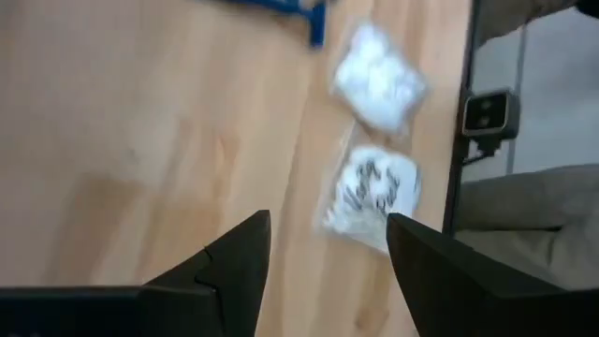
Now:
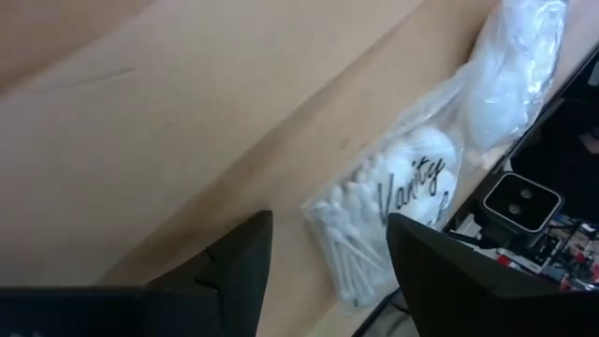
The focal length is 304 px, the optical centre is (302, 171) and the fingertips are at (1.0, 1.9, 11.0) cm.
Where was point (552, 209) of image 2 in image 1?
[506, 103]
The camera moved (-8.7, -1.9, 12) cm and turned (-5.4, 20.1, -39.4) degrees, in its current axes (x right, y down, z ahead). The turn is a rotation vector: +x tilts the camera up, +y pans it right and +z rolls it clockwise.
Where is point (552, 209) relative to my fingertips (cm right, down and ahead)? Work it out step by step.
Match in image 1: (506, 103)
Lens distortion: small
Without the rotation = (506, 103) rotated by (5.4, -20.1, 39.4) degrees = (389, 180)
Disparity in x = 389 - 552 = -163 px
Pixels from centre = 389 - 302 = 87 px
Depth = (focal length * move right - pixels from centre * move ahead) / disparity = (304 * (-8.7) - 87 * 12) / (-163) = (-2644.8 - 1044) / (-163) = -3688.8 / (-163) = 22.6 cm
Right of the camera: about 18.9 cm
Down from the camera: about 2.8 cm
From the fingertips = (right, down, depth) - fingertips = (18.9, 2.8, 22.6) - (1.0, 1.9, 11.0) = (17.9, 0.9, 11.6) cm
If I closed now, would that point be between the fingertips? no
